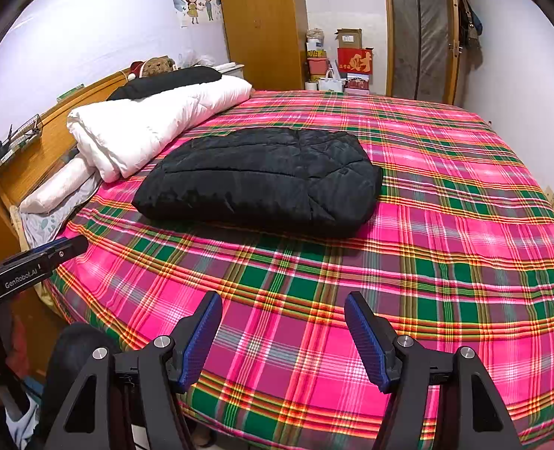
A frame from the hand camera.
Camera distance of the spot at x=406, y=258? Use cm. Answer in JSON.
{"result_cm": 33.4}
How far into the scene is the spot at x=99, y=185, counting from the camera? Use cm. Answer in JSON.
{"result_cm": 69.2}
Of the spot at x=281, y=248 and the spot at x=227, y=404, which is a longer way from the camera? Answer in JSON.
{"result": "spot at x=281, y=248"}
Does the spot at x=243, y=412 fall at a range of less than 9.2 cm from the camera? Answer in JSON.
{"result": false}
Judge whether the spot at x=173, y=59 lies more than 300 cm away from the camera. Answer in JSON.
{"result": false}
Less than 21 cm from the camera: is that where the spot at x=259, y=222 is? Answer in JSON.
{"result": false}
